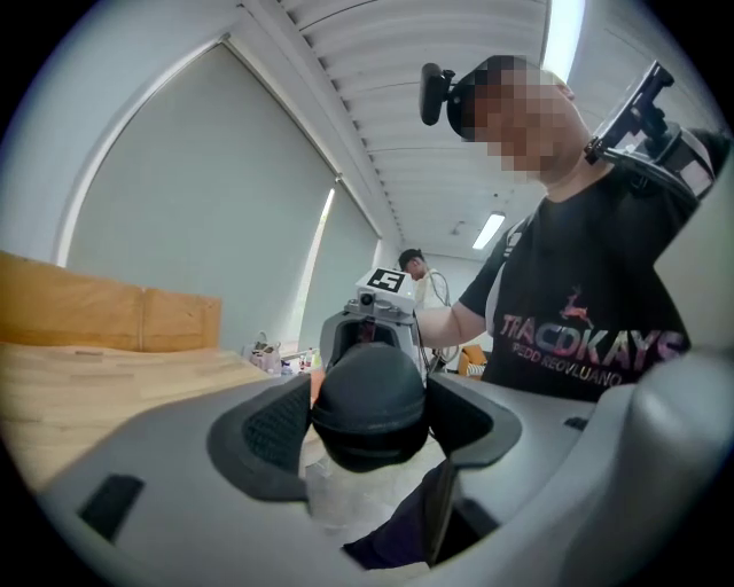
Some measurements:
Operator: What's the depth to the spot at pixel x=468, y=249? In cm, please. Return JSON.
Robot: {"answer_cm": 343.5}
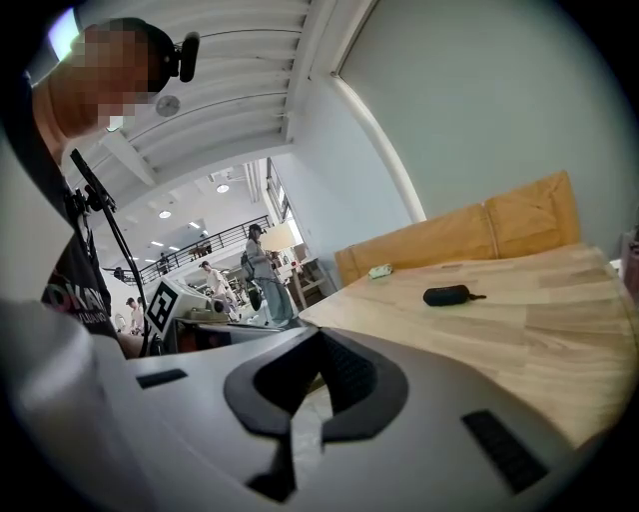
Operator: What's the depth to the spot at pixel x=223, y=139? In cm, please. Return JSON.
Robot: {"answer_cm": 150.1}
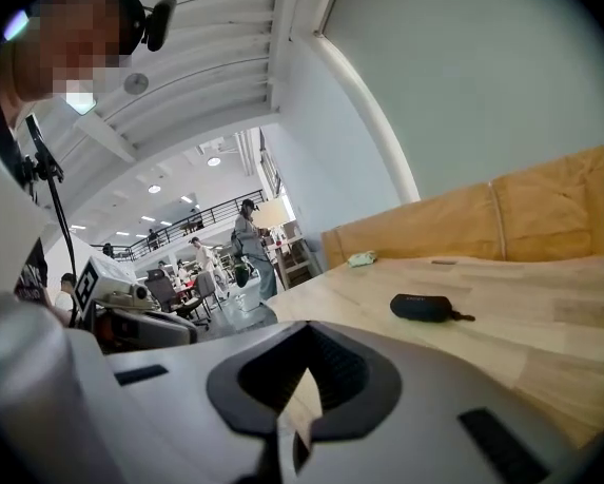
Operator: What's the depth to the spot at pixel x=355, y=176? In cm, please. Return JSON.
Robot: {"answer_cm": 101.5}
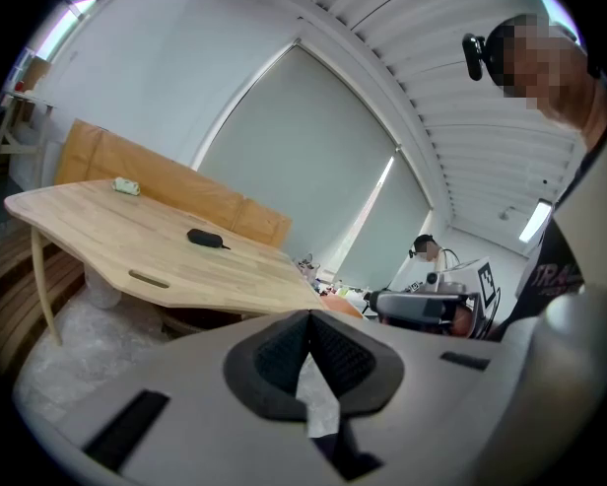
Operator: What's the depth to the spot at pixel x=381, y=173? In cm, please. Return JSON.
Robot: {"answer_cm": 165.9}
